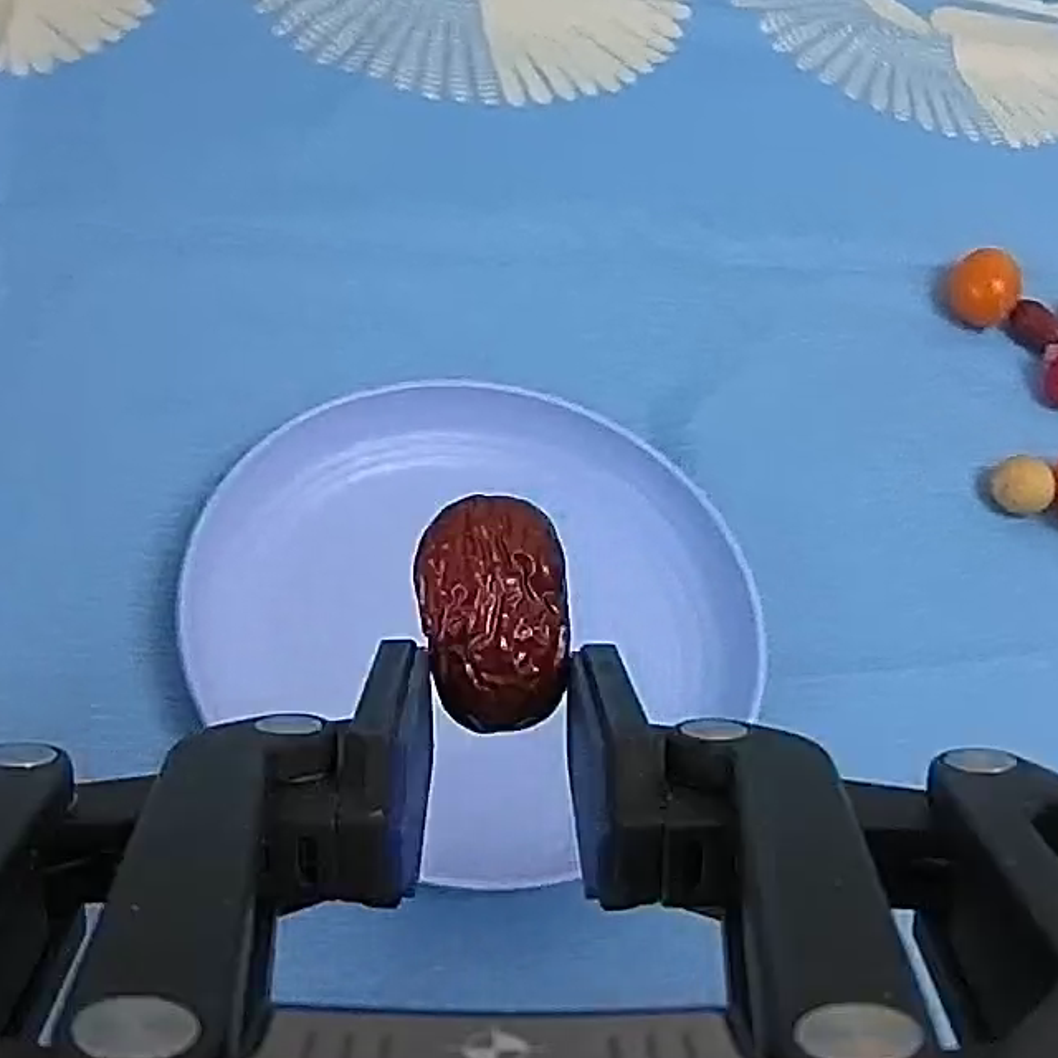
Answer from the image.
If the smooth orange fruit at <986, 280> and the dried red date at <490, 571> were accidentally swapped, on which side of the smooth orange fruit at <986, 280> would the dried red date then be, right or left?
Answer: right
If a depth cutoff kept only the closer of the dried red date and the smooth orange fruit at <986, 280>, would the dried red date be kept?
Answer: yes
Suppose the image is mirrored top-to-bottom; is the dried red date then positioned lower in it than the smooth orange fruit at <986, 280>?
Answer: no
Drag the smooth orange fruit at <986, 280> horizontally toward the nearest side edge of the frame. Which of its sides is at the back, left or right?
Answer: left
